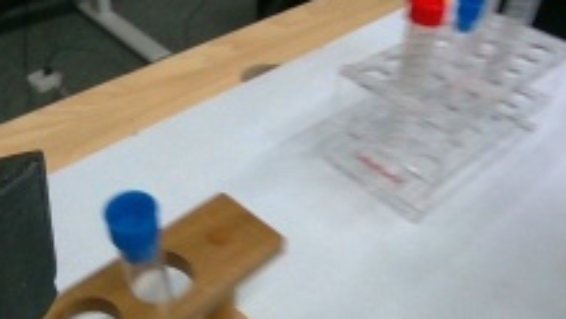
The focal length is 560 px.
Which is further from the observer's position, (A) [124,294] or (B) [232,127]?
(B) [232,127]

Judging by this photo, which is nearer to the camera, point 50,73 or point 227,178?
point 227,178

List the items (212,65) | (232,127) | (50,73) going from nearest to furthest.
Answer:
(232,127), (212,65), (50,73)

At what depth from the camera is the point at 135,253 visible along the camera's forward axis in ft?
0.56

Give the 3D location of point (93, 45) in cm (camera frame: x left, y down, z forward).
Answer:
(58.1, -35.2, 169.3)

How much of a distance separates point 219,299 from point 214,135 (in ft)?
0.71

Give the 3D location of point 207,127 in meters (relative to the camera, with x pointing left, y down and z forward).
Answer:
(0.056, -0.023, 0.405)

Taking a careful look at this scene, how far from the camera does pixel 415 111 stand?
0.32 metres

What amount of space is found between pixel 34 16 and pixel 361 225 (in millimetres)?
1784

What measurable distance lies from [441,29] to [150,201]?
0.20m

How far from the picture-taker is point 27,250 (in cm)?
8.0

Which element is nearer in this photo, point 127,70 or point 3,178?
point 3,178

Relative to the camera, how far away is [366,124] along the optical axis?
36.5 cm

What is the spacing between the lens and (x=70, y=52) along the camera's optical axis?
164.7 cm

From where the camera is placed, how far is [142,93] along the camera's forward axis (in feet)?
1.53

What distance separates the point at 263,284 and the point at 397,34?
0.33m

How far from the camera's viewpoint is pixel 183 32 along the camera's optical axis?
1.79 metres

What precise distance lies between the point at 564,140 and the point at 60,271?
0.36 m

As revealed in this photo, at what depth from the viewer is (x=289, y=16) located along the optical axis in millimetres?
601

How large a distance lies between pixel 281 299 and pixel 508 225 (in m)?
0.16

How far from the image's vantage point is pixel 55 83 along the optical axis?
149.2 centimetres

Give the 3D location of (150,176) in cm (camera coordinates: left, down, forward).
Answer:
(8.6, 1.1, 35.9)

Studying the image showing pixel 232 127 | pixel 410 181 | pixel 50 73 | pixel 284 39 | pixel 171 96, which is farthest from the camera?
pixel 50 73
